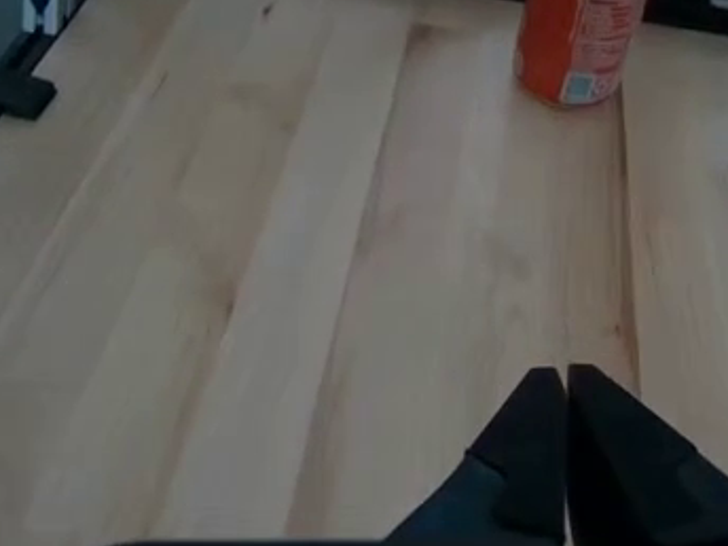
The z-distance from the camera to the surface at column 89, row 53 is 42 cm.
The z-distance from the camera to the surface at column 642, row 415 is 8 cm.
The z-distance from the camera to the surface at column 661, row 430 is 8 cm.
